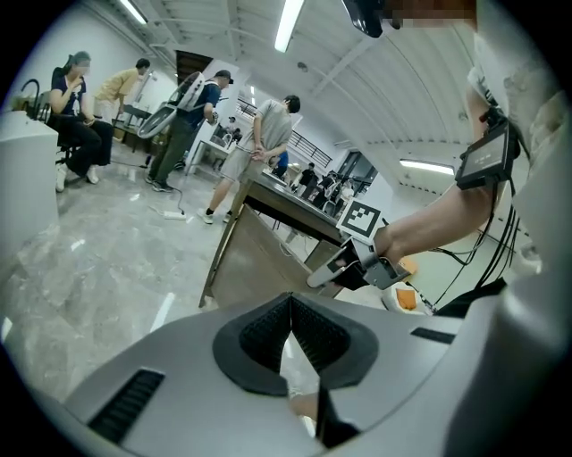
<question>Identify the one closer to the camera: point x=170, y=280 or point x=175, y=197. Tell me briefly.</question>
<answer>point x=170, y=280</answer>
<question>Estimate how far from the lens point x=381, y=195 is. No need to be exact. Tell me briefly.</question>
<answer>The depth is 4.2 m.</answer>
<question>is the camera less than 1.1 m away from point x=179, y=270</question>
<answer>yes</answer>
